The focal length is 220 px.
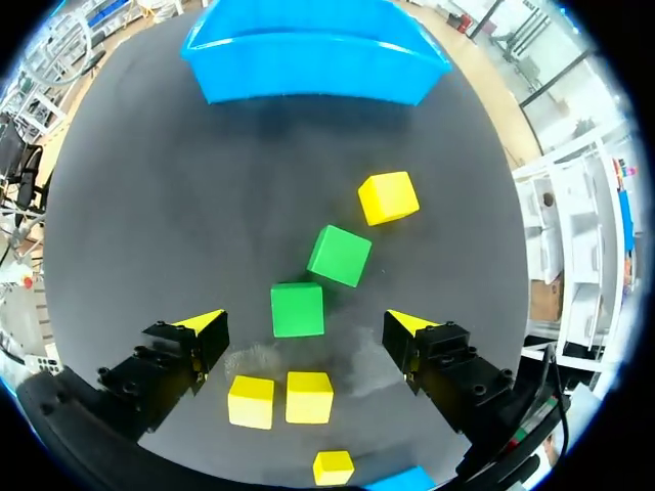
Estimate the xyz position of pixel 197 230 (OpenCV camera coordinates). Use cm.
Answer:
(-8.8, -0.6, 14.5)

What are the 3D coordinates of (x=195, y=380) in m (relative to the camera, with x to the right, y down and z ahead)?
(-0.045, 0.054, 0.060)

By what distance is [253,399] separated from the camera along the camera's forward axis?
105 mm

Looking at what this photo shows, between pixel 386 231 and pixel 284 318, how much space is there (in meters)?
0.095

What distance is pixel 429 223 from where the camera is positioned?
158mm

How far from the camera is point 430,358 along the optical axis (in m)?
0.061

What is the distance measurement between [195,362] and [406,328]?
0.087 metres

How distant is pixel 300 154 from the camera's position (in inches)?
6.21

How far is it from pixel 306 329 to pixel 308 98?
18.6cm

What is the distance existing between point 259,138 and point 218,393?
0.691 ft

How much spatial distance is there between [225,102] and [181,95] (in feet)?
0.202

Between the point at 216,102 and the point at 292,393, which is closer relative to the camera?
the point at 292,393

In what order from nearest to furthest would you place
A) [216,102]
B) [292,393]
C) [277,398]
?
[292,393], [277,398], [216,102]

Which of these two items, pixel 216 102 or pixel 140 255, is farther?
pixel 216 102

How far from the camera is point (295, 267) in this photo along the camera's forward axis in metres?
0.147

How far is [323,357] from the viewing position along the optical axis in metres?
0.140

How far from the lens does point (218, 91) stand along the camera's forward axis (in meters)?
0.147

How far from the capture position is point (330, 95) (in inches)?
6.64

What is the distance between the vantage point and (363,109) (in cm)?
16.8

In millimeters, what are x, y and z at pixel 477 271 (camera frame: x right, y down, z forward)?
(150, 30, 156)

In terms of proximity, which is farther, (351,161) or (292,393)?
(351,161)

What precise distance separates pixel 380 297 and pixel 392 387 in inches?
3.24

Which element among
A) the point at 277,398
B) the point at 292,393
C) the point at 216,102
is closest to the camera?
the point at 292,393
